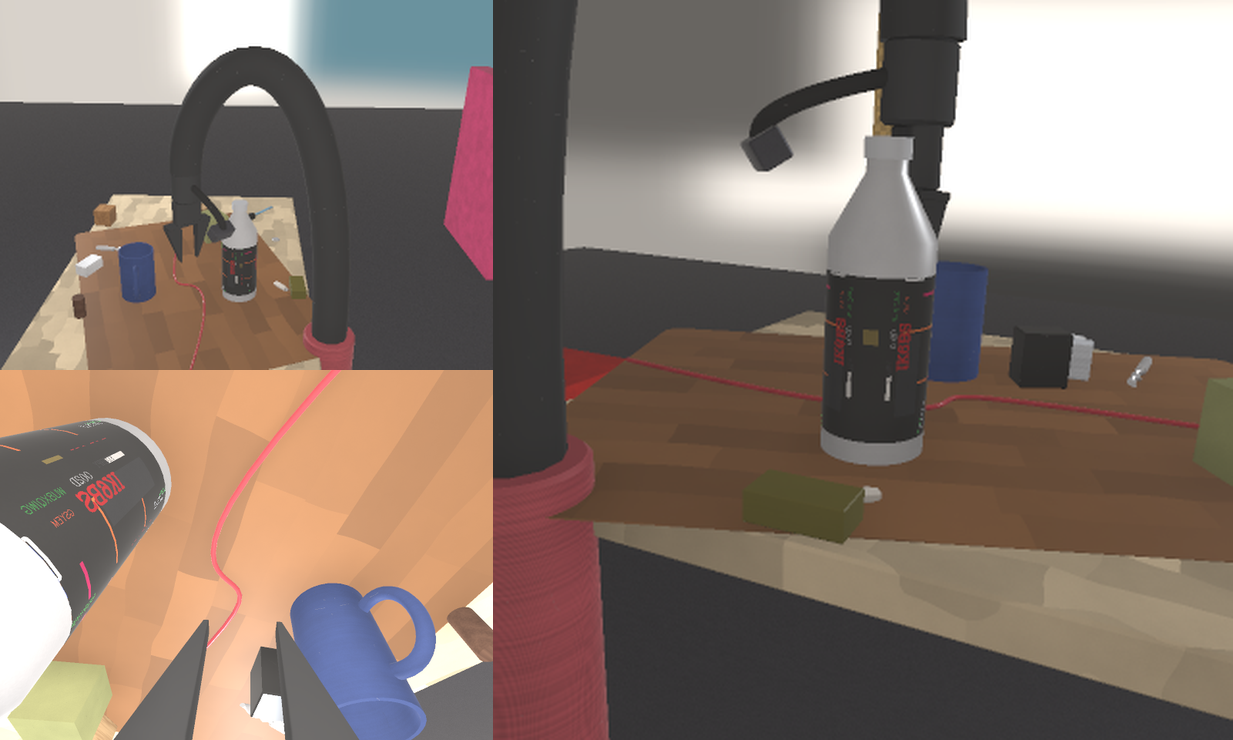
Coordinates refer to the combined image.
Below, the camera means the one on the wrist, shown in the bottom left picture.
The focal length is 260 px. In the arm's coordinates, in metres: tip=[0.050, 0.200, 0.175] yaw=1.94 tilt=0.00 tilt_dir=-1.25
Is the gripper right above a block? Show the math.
Block: at (266, 686)
Spot straight below the gripper: (245, 543)
Error right in the picture ≈ 0.022 m
Error up in the picture ≈ -0.120 m
Picture right, in the arm's axes = (cos(yaw), sin(yaw)) = (cos(1.94), sin(1.94)) = (-0.361, 0.933)
Picture up, in the arm's axes = (-sin(yaw), cos(yaw)) = (-0.933, -0.361)
Move = error right * picture right + error up * picture up = 0.022 * (-0.361, 0.933) + (-0.120) * (-0.933, -0.361) = (0.104, 0.064) m
Target = tip + move = (0.050, 0.200) + (0.104, 0.064) = (0.154, 0.264) m
Distance to move = sqrt(0.104^2 + 0.064^2) = 0.122 m
Lined up (within 0.02 m)? 0.122 >= 0.02, so no
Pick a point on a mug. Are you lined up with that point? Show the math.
Mug: at (363, 658)
Spot straight below the gripper: (245, 543)
Error right in the picture ≈ 0.075 m
Error up in the picture ≈ -0.036 m
Picture right, in the arm's axes = (cos(yaw), sin(yaw)) = (cos(1.94), sin(1.94)) = (-0.361, 0.933)
Picture up, in the arm's axes = (-sin(yaw), cos(yaw)) = (-0.933, -0.361)
Move = error right * picture right + error up * picture up = 0.075 * (-0.361, 0.933) + (-0.036) * (-0.933, -0.361) = (0.007, 0.083) m
Target = tip + move = (0.050, 0.200) + (0.007, 0.083) = (0.057, 0.283) m
Distance to move = sqrt(0.007^2 + 0.083^2) = 0.083 m
Lined up (within 0.02 m)? 0.083 >= 0.02, so no
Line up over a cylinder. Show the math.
Cylinder: at (473, 632)
Spot straight below the gripper: (245, 543)
Error right in the picture ≈ 0.191 m
Error up in the picture ≈ -0.063 m
Picture right, in the arm's axes = (cos(yaw), sin(yaw)) = (cos(1.94), sin(1.94)) = (-0.361, 0.933)
Picture up, in the arm's axes = (-sin(yaw), cos(yaw)) = (-0.933, -0.361)
Move = error right * picture right + error up * picture up = 0.191 * (-0.361, 0.933) + (-0.063) * (-0.933, -0.361) = (-0.010, 0.201) m
Target = tip + move = (0.050, 0.200) + (-0.010, 0.201) = (0.040, 0.401) m
Distance to move = sqrt((-0.010)^2 + 0.201^2) = 0.201 m
Already lined up (within 0.02 m)? 0.201 >= 0.02, so no
